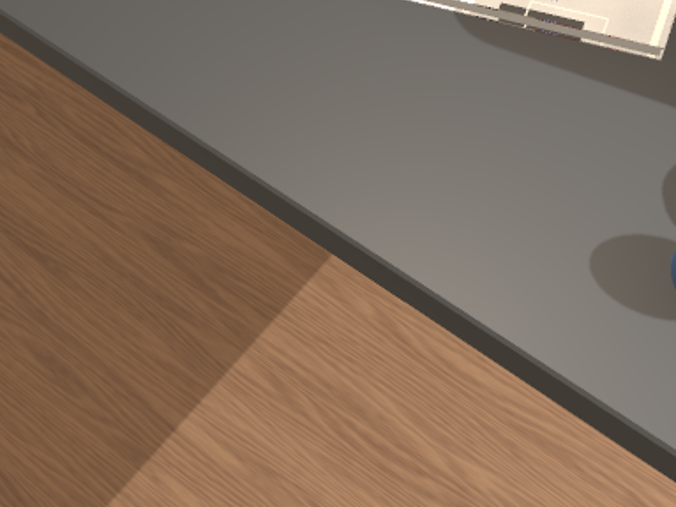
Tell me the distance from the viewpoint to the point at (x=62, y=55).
about 0.659 m
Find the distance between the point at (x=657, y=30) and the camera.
about 0.612 m
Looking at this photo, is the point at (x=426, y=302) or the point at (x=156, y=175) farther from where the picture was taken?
the point at (x=156, y=175)
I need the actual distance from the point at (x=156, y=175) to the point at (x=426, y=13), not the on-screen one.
about 1.044 m
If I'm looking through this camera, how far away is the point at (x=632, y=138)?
about 0.592 m
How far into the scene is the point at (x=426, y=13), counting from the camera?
about 0.646 m
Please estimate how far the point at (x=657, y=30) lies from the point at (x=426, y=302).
about 0.197 m
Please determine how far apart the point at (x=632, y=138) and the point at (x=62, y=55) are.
about 0.324 m
